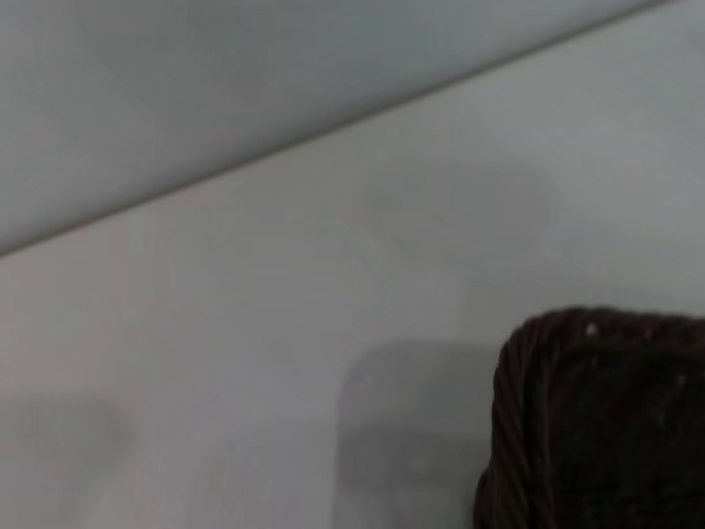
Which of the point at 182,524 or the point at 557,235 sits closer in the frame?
the point at 182,524

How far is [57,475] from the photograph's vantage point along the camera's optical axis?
0.295 metres

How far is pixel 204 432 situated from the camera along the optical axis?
1.041 feet

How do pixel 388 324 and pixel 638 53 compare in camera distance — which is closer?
pixel 388 324

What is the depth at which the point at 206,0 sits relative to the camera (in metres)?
0.300

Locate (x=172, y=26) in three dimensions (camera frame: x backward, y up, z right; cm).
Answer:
(-30.1, 9.2, -6.9)

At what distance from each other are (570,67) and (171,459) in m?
0.337

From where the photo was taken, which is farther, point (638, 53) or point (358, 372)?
point (638, 53)

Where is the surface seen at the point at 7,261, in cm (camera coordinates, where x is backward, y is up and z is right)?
(-33.5, 0.1, -14.9)

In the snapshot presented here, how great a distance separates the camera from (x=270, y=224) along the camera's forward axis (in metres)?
0.377

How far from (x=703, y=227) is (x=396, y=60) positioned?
19.3 centimetres

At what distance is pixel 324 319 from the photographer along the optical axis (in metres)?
0.358

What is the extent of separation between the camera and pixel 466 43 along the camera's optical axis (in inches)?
17.31

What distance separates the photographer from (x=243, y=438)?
12.59 inches

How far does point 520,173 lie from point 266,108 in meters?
0.146

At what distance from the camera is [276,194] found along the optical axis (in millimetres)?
388

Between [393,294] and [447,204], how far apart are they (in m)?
0.066

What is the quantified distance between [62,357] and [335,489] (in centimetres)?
12.5

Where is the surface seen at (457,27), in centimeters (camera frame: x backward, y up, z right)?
(-42.1, 12.6, 5.6)

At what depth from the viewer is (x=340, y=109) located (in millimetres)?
419

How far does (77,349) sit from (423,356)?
0.152 meters
